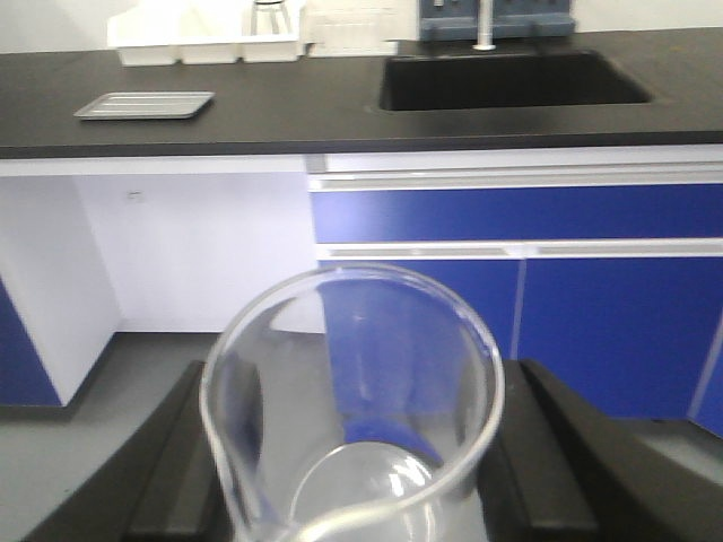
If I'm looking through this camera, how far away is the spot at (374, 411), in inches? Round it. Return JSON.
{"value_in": 5}
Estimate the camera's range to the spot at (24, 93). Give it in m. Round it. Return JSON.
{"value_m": 1.26}
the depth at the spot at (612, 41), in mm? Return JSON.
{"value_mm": 1396}
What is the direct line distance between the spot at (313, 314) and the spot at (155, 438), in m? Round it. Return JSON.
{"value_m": 0.04}
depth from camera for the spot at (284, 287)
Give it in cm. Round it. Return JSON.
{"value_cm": 12}
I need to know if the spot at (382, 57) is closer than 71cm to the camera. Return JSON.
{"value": false}
